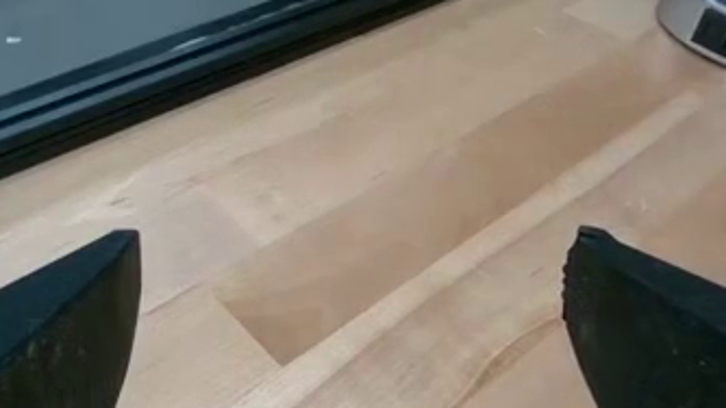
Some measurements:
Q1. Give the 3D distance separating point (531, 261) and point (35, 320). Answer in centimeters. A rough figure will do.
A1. Roughly 25 cm.

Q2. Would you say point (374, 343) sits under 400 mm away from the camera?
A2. Yes.

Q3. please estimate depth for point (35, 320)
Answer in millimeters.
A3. Roughly 72 mm.

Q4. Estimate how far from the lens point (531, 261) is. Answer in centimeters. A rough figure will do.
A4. Roughly 30 cm.

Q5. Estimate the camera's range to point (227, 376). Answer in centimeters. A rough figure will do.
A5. Roughly 24 cm.

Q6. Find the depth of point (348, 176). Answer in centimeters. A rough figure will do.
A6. Roughly 32 cm.

